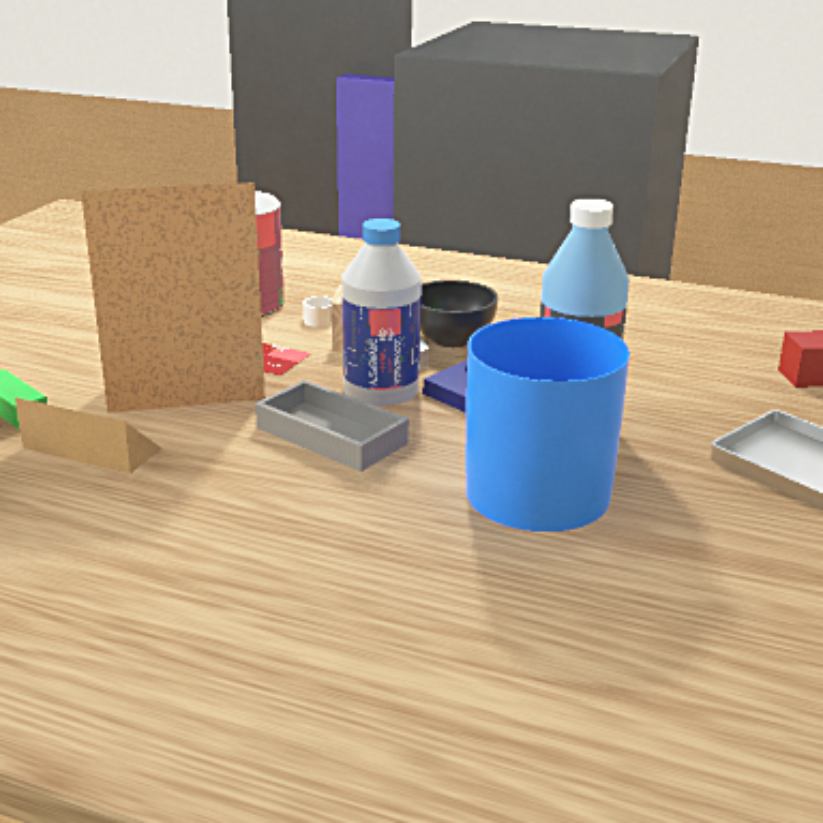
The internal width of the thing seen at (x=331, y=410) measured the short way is 4.9 cm.
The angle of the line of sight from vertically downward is 63 degrees.
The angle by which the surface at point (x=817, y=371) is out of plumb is 0 degrees.
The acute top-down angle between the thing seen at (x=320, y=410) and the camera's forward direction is 52 degrees.
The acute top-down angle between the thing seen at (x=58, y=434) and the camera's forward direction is 68 degrees.
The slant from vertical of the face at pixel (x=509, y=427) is 1 degree.
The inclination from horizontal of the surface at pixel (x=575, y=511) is 87 degrees.
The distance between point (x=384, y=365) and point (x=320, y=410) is 6.5 cm.
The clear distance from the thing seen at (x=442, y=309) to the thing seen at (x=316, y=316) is 8.0 cm.
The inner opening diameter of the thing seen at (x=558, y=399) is 10.7 cm.
